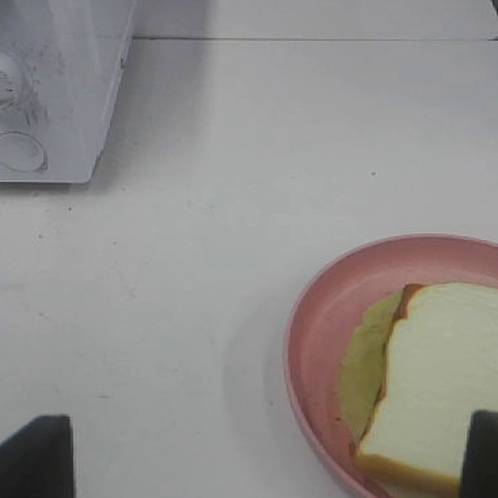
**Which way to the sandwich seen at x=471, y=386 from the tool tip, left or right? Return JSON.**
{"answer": "right"}

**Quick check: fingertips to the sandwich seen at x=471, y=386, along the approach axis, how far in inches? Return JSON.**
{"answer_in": 8.6}

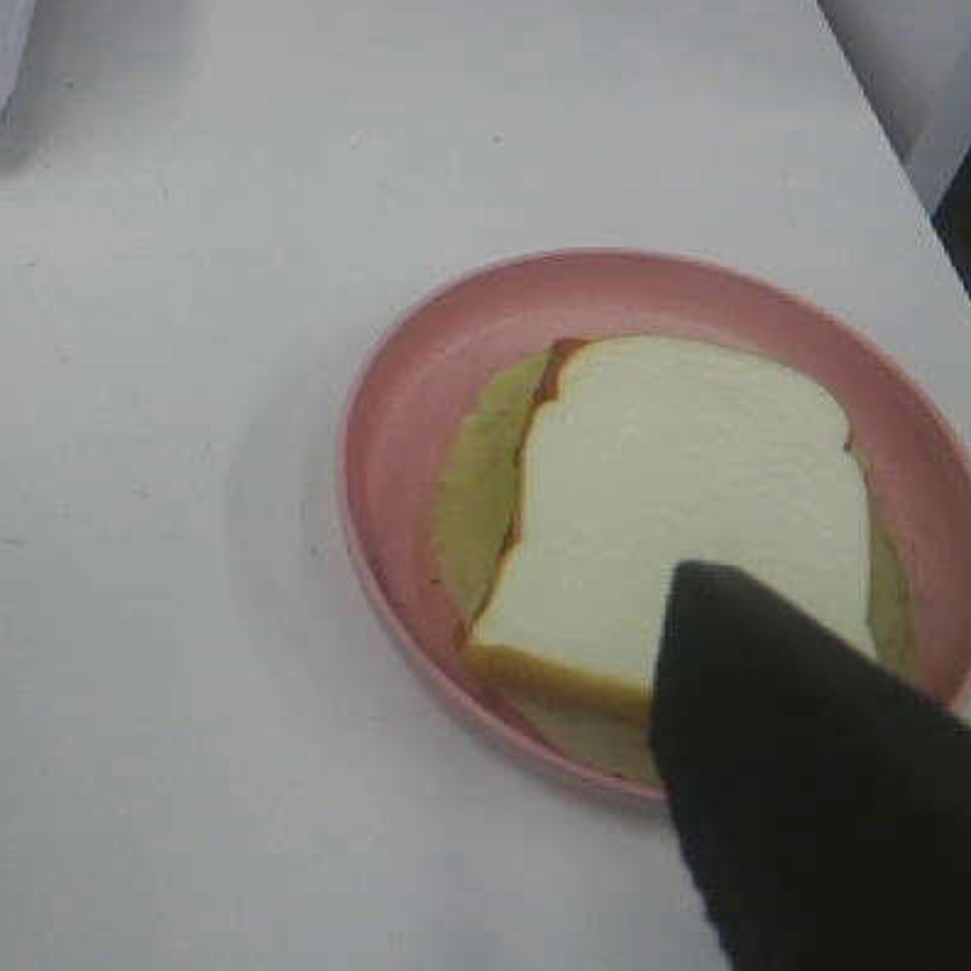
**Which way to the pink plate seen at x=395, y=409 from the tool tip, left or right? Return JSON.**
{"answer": "right"}

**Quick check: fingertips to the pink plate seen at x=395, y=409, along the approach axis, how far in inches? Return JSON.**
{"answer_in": 11.6}

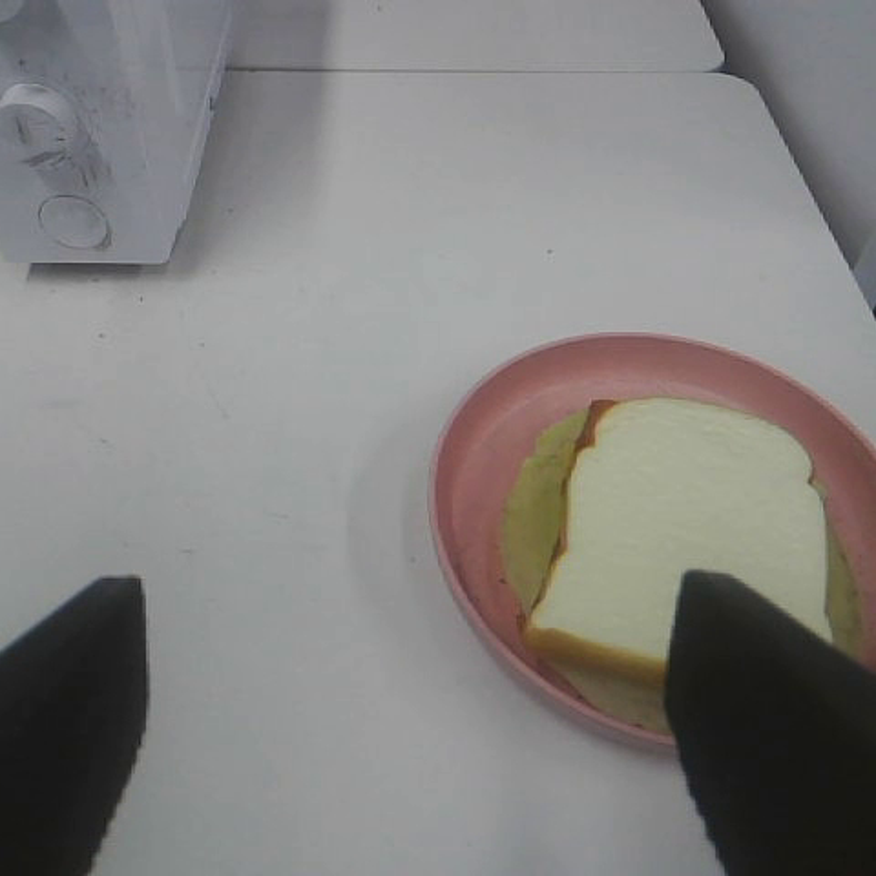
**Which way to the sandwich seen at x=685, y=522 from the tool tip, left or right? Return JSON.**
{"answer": "right"}

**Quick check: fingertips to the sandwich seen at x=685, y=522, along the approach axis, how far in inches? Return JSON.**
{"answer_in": 8.8}

